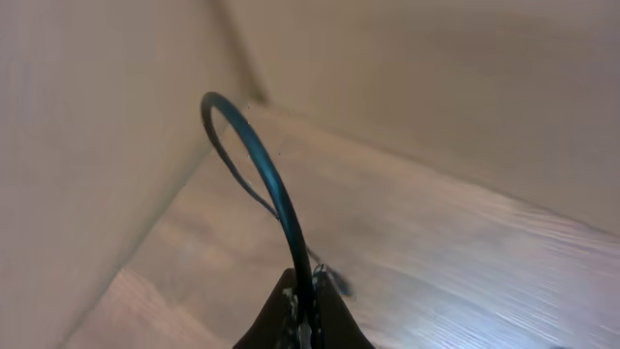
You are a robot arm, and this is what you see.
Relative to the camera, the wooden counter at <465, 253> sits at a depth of 43.8 cm.
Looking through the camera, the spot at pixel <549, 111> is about 30.1 cm away.
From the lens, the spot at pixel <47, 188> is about 40.1 cm away.
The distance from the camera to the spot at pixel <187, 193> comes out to 56.7 cm.
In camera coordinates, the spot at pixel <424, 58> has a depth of 32.6 cm.
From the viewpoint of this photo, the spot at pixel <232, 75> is 59.9 cm away.
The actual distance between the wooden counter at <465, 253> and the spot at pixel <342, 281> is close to 17.7 cm.
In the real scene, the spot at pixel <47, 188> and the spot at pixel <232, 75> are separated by 34.4 cm, point to point.
